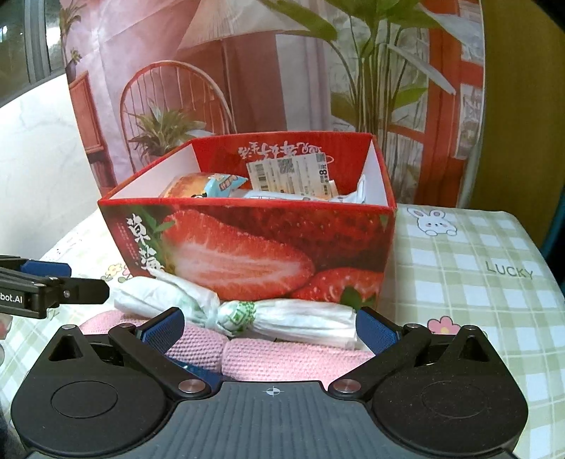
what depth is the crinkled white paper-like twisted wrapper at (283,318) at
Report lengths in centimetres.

23.1 cm

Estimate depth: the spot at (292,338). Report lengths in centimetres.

23.0 cm

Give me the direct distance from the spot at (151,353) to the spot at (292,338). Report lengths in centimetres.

17.8 cm

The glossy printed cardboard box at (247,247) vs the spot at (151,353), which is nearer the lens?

The spot at (151,353)

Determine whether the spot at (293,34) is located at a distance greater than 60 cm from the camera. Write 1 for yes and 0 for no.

0

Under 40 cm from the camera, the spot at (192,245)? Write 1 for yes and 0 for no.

1

